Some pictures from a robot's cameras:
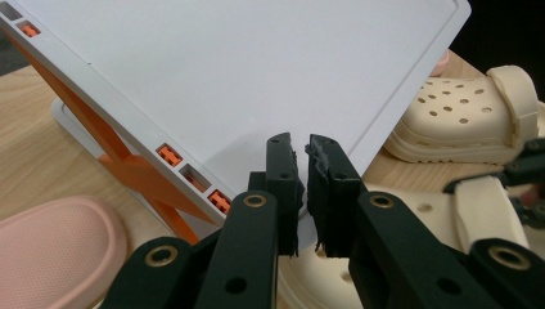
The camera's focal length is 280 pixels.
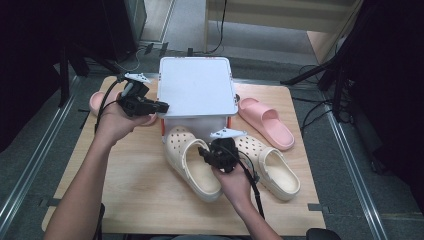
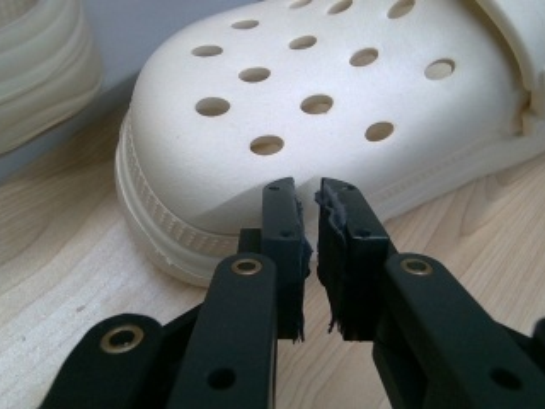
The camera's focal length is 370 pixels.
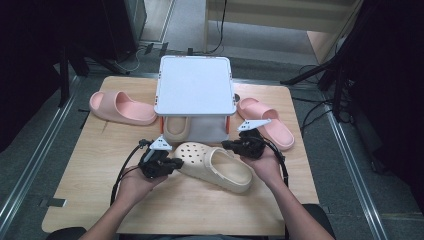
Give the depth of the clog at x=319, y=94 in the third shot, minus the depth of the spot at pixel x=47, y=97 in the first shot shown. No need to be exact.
-19 centimeters.

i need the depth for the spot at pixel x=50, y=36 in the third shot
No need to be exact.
12 centimeters.

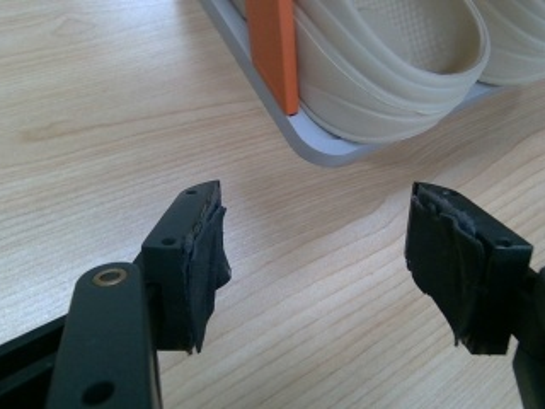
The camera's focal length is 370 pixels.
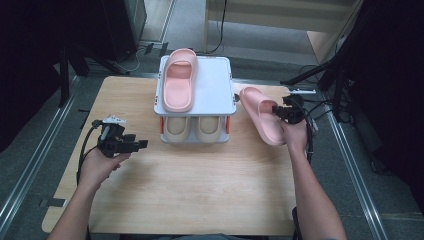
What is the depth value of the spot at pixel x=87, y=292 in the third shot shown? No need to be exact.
14 centimeters.

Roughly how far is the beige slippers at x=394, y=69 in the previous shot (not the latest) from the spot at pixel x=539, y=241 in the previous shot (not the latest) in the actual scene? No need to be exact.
14 centimeters.

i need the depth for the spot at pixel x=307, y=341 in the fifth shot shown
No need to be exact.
16 centimeters.

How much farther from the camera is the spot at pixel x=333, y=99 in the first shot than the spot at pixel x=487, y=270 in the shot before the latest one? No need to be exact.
6 centimeters.

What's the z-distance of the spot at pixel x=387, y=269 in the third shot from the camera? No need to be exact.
7 centimeters.

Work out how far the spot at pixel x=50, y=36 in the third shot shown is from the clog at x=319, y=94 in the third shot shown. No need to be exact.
9 centimeters.

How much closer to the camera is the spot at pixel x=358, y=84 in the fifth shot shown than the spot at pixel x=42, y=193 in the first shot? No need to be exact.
8 centimeters.

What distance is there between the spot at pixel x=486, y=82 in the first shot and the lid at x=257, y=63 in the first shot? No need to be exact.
32 centimeters.

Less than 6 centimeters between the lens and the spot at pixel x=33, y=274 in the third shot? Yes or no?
No.

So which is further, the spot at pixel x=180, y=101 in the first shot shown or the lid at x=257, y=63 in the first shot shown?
The lid at x=257, y=63 in the first shot shown.

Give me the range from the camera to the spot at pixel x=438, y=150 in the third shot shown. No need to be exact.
11 centimeters.

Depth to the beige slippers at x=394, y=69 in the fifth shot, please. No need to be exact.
15 centimeters.

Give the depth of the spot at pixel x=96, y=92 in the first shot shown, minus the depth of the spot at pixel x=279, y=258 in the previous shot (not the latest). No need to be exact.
-8 centimeters.

